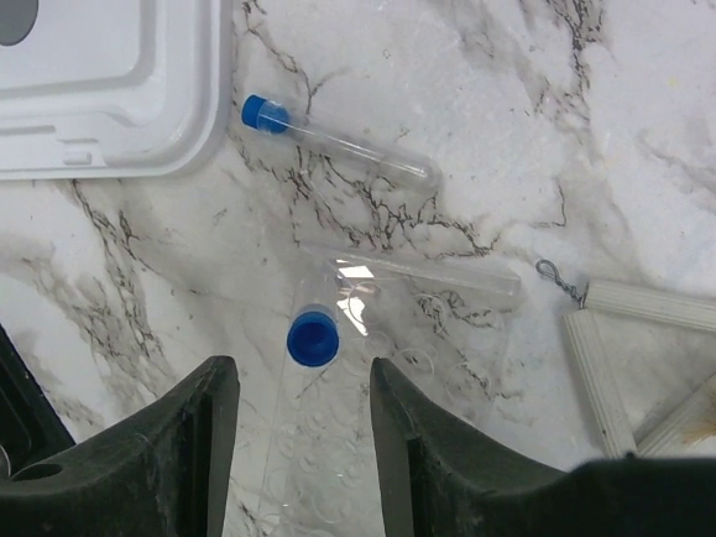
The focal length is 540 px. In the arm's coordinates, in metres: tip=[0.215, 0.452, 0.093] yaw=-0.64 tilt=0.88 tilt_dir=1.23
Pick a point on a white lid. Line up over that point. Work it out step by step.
White lid: at (89, 102)
Where the gripper would land: (372, 338)
Error right in the image ≈ -0.126 m
Error up in the image ≈ 0.106 m
Image right, in the arm's axes = (cos(yaw), sin(yaw)) = (cos(-0.64), sin(-0.64)) = (0.802, -0.597)
Image up, in the arm's axes = (-sin(yaw), cos(yaw)) = (0.597, 0.802)
Move = error right * image right + error up * image up = -0.126 * (0.802, -0.597) + 0.106 * (0.597, 0.802) = (-0.038, 0.160) m
Target = tip + move = (0.215, 0.452) + (-0.038, 0.160) = (0.177, 0.612) m
Length of the move = sqrt((-0.038)^2 + 0.160^2) = 0.164 m
Lined up before moving (within 0.02 m)? 0.164 >= 0.02, so no
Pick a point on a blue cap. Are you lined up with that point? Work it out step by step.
Blue cap: at (272, 123)
Where the gripper would land: (372, 338)
Error right in the image ≈ -0.036 m
Error up in the image ≈ 0.088 m
Image right, in the arm's axes = (cos(yaw), sin(yaw)) = (cos(-0.64), sin(-0.64)) = (0.802, -0.597)
Image up, in the arm's axes = (-sin(yaw), cos(yaw)) = (0.597, 0.802)
Move = error right * image right + error up * image up = -0.036 * (0.802, -0.597) + 0.088 * (0.597, 0.802) = (0.024, 0.092) m
Target = tip + move = (0.215, 0.452) + (0.024, 0.092) = (0.239, 0.544) m
Length of the move = sqrt(0.024^2 + 0.092^2) = 0.095 m
Lined up (within 0.02 m)? 0.095 >= 0.02, so no
